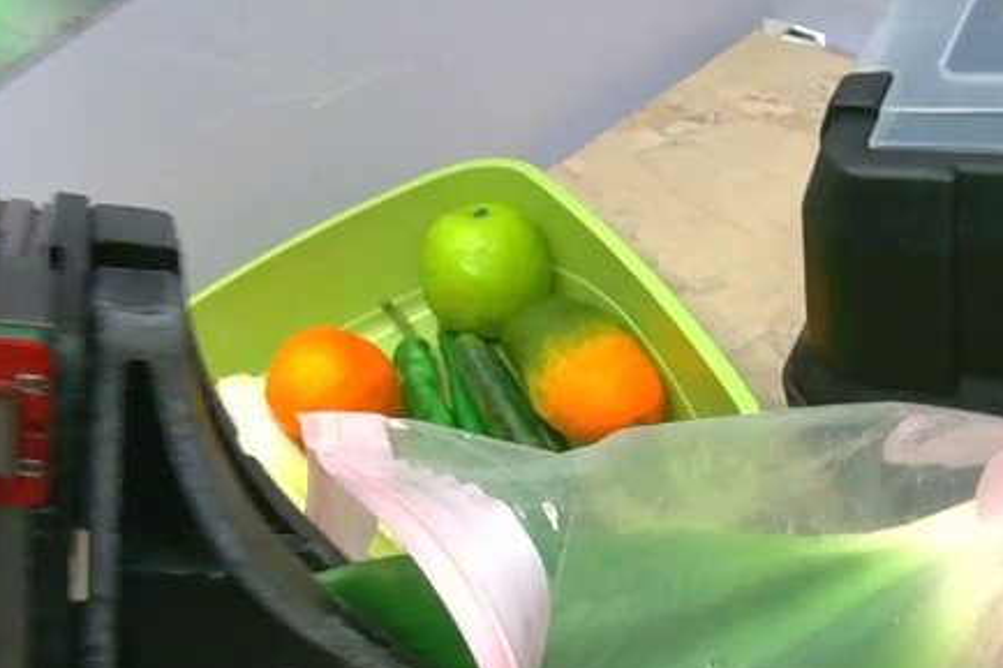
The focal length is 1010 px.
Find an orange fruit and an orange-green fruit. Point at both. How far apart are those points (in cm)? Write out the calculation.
Orange fruit: pixel (329, 373), depth ≈ 54.3 cm
Orange-green fruit: pixel (595, 389), depth ≈ 50.3 cm
Offset across the image ≈ 14.1 cm
Depth offset = 54.3 − 50.3 = 4.0 cm
Straight-line distance = √(offset across the image² + depth offset²) = √(14.1² + 4.0²) = 14.7 cm
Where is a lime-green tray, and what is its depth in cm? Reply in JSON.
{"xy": [324, 280], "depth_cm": 63.8}
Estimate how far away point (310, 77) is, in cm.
63.5
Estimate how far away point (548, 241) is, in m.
0.600
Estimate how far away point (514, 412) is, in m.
0.537
